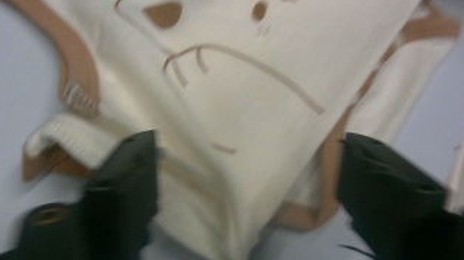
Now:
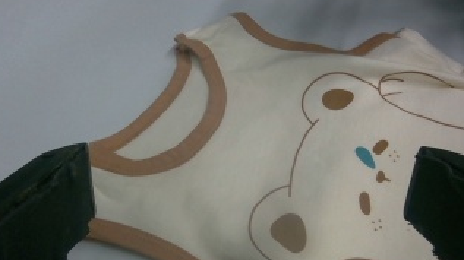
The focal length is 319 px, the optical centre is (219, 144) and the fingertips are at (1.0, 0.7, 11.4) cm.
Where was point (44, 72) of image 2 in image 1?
out of view
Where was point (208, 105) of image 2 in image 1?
out of view
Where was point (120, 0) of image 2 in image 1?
out of view
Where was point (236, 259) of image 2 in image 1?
[90, 10]
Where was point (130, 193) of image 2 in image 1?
out of view
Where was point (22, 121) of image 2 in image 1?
out of view
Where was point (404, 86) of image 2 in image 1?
out of view
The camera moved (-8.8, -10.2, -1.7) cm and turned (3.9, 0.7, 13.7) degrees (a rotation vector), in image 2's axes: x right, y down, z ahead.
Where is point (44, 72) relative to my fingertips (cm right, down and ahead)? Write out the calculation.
Same point in image 1: out of view, so can't triangulate
Depth ≈ 24.8 cm
Right of the camera = (x - centre x) × depth / focal length = (44 - 219) × 24.8 / 319 = -13.6 cm
Down from the camera = (y - centre y) × depth / focal length = (72 - 144) × 24.8 / 319 = -5.6 cm
Offset = (right, down, depth) - fingertips = (-13.6, -5.6, 24.8) - (1.0, 0.7, 11.4) = (-14.6, -6.3, 13.4) cm
Would closing now pinch that exact spot? no
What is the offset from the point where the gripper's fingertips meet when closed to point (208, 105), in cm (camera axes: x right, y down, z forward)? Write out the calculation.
Same point in image 1: out of view, so can't triangulate
Depth ≈ 23.4 cm
Right of the camera = (x - centre x) × depth / focal length = (208 - 219) × 23.4 / 319 = -0.8 cm
Down from the camera = (y - centre y) × depth / focal length = (105 - 144) × 23.4 / 319 = -2.9 cm
Offset = (right, down, depth) - fingertips = (-0.8, -2.9, 23.4) - (1.0, 0.7, 11.4) = (-1.8, -3.6, 12.0) cm
Would closing now pinch that exact spot? no
